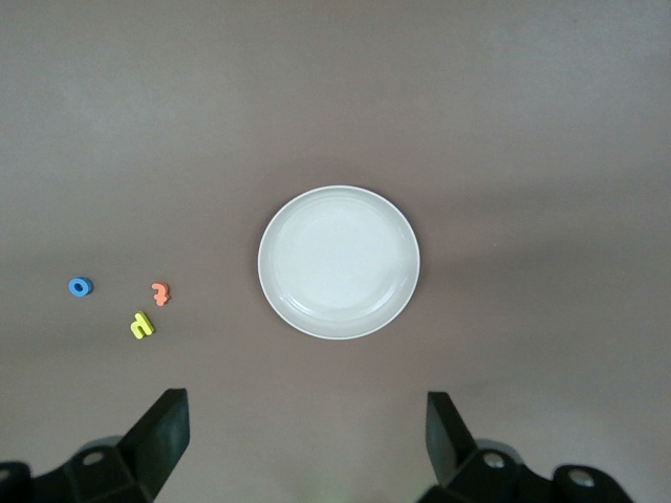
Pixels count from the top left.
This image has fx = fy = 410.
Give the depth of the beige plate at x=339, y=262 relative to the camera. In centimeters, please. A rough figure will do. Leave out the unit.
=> 52
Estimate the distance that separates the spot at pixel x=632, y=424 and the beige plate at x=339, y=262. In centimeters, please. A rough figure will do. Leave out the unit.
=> 50
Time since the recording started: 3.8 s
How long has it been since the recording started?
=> 3.8 s
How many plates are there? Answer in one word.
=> One
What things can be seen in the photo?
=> A plate, three small letter shapes, and black gripper parts
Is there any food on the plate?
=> No, it's empty
